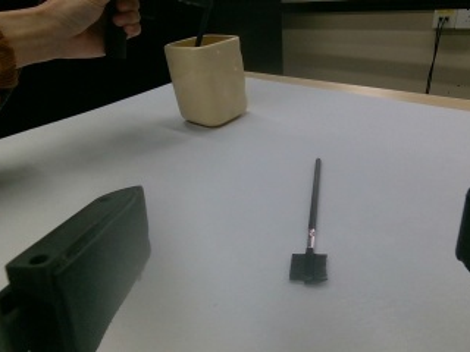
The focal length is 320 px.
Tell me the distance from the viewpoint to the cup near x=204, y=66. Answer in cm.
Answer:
Roughly 40.0 cm
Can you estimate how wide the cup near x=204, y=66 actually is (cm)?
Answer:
Roughly 10.0 cm
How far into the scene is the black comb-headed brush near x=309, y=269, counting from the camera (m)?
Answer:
Roughly 0.218 m
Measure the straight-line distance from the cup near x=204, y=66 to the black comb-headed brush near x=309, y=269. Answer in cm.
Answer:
Roughly 29.3 cm
